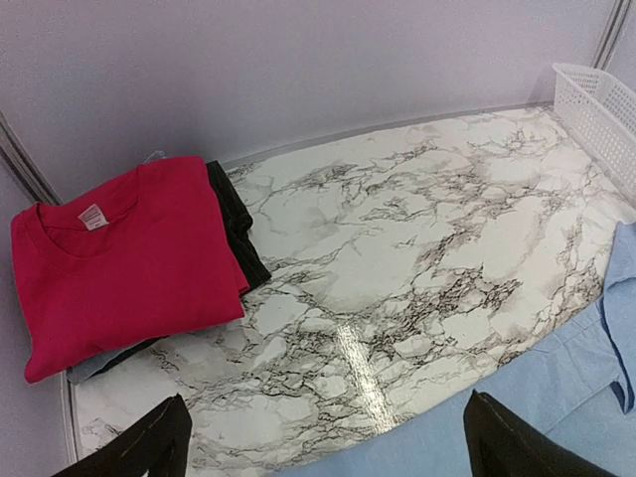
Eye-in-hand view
Closer to the jaws, the pale tag seen at column 93, row 219 or is it the cloth seen at column 155, row 273? closer: the cloth
